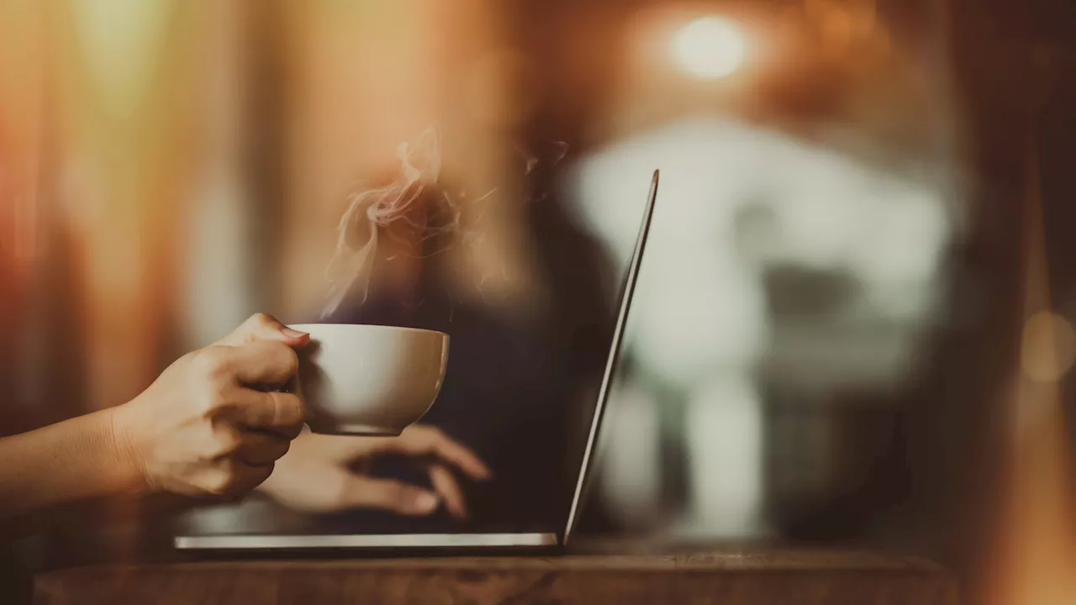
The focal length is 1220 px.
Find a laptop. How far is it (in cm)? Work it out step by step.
Location: (476, 536)
Edges: (179, 549), (618, 364)
Apparent size = √((618 - 179)² + (549 - 364)²) = 476 px
Real size ≈ 29.2 cm
Depth = focal length · real size / apparent size = 1220 · 29.2 / 476 = 74.8 cm
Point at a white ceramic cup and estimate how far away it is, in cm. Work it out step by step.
Location: (369, 377)
Edges: (296, 386), (445, 367)
Apparent size = √((445 - 296)² + (386 - 367)²) = 150 px
Real size ≈ 8.4 cm
Depth = focal length · real size / apparent size = 1220 · 8.4 / 150 = 68.3 cm
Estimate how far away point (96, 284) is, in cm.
79.3
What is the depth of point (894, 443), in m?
0.808
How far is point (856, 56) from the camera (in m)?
0.829
